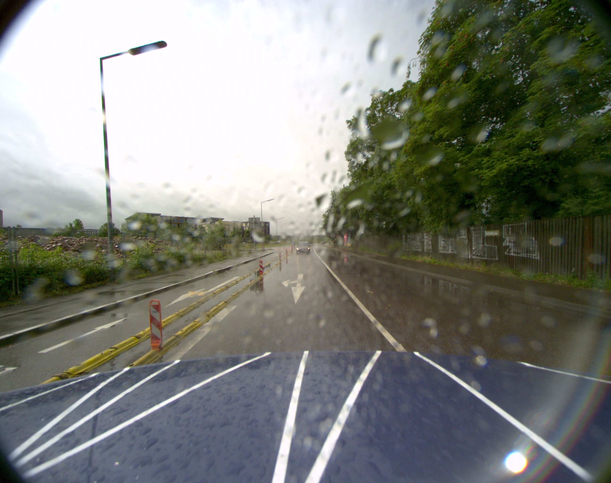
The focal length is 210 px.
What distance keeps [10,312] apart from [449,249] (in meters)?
16.5

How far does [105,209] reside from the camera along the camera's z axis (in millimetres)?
7889

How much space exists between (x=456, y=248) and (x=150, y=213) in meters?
57.5

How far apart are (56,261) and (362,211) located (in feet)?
54.6

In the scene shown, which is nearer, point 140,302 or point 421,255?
point 140,302

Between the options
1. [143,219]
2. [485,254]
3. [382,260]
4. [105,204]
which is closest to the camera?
[105,204]

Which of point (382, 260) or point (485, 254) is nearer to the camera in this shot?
point (485, 254)

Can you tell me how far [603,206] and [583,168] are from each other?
30881mm

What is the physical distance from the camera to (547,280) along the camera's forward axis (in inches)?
279

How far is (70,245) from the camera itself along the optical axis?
17436mm

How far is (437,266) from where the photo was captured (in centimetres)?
1185

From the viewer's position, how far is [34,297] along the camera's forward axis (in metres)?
6.14

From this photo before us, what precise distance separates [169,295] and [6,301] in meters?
3.60

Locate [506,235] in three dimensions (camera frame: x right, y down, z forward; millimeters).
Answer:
(8006, -325, 8580)

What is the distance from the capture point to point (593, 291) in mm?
5807

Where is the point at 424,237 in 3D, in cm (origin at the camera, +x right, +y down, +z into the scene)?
(787, -41, 1431)

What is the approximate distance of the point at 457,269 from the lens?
34.7 feet

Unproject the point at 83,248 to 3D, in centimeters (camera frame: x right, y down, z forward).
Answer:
(-1710, 32, 1647)

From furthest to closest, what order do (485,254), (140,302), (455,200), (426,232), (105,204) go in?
(426,232)
(455,200)
(485,254)
(105,204)
(140,302)

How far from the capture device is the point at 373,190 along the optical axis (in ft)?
50.2

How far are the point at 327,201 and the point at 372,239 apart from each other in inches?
895

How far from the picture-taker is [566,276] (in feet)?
22.1

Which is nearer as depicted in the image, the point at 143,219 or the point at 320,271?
the point at 320,271
